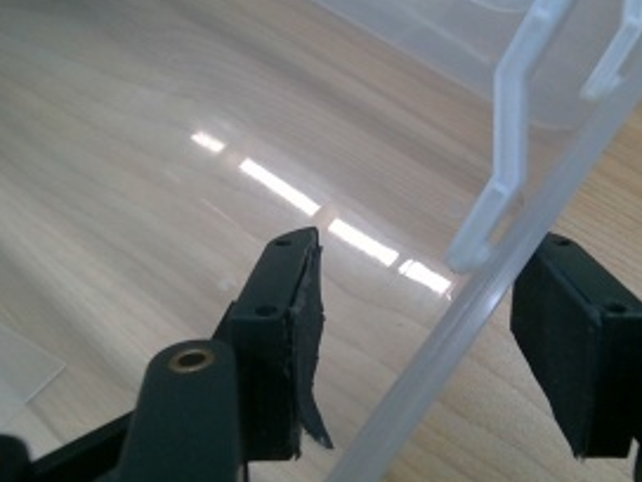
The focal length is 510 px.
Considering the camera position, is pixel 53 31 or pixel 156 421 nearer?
pixel 156 421

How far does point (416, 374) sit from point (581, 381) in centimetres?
9.8

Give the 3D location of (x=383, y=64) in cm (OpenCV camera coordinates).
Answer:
(3.0, -8.2, 23.6)

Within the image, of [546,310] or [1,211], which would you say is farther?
[1,211]

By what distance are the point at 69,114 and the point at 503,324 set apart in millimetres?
197

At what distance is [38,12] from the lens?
0.859ft

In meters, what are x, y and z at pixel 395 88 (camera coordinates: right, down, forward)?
(0.034, -0.069, 0.229)

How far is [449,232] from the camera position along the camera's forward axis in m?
0.193

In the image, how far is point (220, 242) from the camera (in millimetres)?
196

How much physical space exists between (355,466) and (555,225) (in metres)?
0.117

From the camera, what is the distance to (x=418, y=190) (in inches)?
7.97

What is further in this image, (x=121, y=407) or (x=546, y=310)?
(x=121, y=407)

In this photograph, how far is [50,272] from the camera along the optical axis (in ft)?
0.636

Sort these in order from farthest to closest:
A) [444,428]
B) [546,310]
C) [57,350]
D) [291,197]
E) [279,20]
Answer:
[279,20]
[291,197]
[57,350]
[444,428]
[546,310]

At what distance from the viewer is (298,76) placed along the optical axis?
23.4cm

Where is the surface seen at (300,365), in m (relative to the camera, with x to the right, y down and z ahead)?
(-0.003, 0.019, 0.078)

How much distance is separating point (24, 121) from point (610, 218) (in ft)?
0.803

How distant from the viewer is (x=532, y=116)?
0.730 ft

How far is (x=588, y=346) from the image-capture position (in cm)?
6.9

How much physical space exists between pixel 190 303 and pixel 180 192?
4.7cm

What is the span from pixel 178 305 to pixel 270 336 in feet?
0.390

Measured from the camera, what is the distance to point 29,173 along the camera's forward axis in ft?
0.707

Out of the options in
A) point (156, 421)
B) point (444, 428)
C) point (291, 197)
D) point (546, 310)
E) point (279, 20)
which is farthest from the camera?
point (279, 20)
